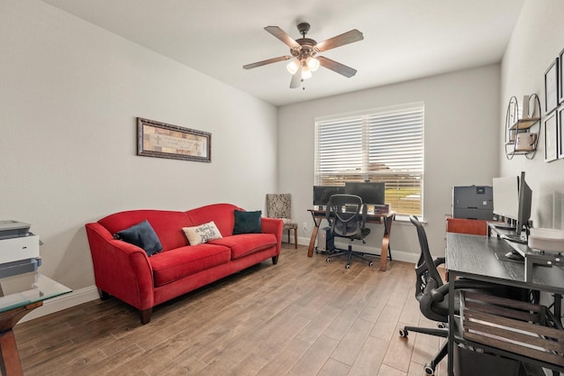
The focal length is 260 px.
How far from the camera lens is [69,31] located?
251cm

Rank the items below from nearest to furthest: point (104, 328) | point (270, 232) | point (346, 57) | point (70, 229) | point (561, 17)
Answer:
1. point (561, 17)
2. point (104, 328)
3. point (70, 229)
4. point (346, 57)
5. point (270, 232)

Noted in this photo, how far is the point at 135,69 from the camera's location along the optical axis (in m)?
3.02

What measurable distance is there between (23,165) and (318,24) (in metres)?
3.01

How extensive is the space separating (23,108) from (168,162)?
1398 mm

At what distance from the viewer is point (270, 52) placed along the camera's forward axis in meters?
3.18

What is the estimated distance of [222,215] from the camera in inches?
152

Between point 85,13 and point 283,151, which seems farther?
point 283,151

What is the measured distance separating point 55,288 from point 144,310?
106 centimetres

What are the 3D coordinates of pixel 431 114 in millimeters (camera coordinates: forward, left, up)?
(3830, -2217, 1097)

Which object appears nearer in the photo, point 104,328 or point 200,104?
point 104,328

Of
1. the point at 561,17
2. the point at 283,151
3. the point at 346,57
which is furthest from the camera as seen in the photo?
the point at 283,151

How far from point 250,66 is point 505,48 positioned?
2.98 m

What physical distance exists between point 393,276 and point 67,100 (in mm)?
4122

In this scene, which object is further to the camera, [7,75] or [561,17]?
[7,75]

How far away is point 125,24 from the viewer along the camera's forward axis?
2666 millimetres

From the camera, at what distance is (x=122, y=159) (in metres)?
2.93

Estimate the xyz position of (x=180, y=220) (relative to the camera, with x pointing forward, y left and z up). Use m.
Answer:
(3.30, 1.29, -0.41)

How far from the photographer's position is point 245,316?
92.4 inches

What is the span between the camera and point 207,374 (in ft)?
5.35

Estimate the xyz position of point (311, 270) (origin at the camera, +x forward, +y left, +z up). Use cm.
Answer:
(352, -40, -113)

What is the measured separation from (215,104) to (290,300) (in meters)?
3.03

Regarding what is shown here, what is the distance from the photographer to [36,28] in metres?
2.32
